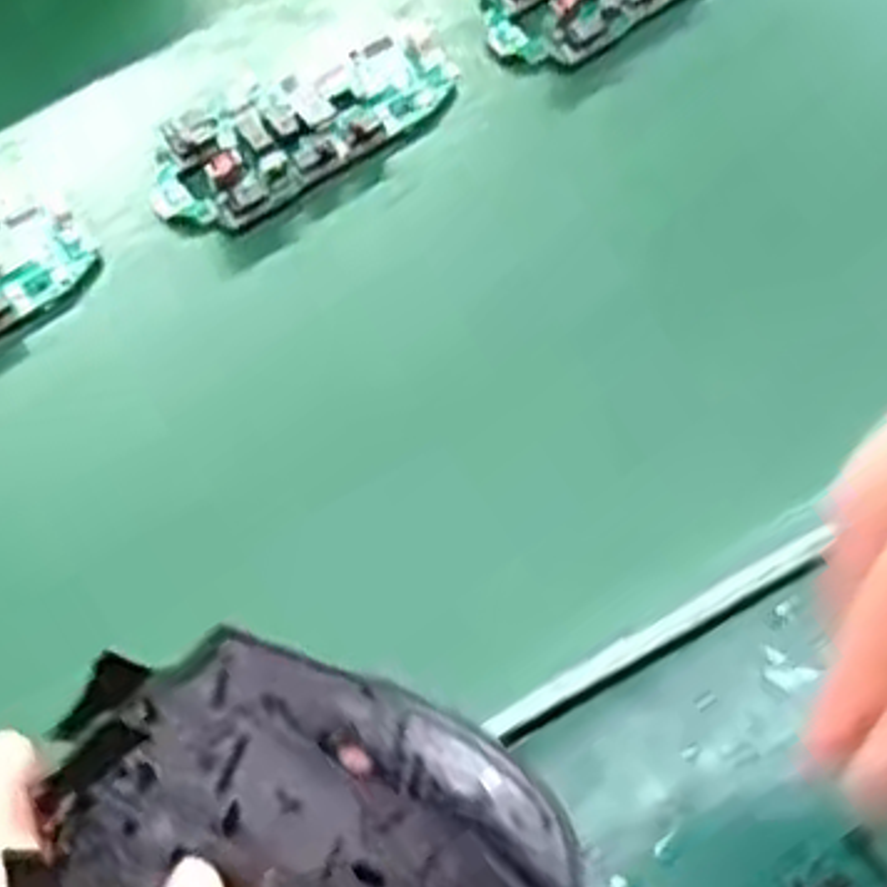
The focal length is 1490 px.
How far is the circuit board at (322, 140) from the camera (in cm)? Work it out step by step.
Edges: (151, 198), (458, 71)
Real size ≈ 9.8 cm
Size in pixels = √((458 − 151)² + (198 − 71)²) = 332 px
Depth = focal length × real size ÷ size in pixels = 1490 × 9.8 ÷ 332 = 44.0 cm
